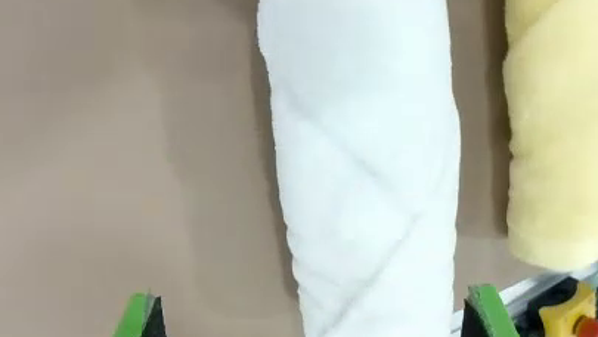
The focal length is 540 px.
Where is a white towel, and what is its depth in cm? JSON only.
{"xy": [366, 161], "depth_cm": 21.6}
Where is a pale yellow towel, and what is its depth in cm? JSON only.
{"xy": [569, 84], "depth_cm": 27.1}
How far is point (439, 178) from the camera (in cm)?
22.9
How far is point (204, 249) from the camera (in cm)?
28.0
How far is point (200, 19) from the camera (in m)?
0.24
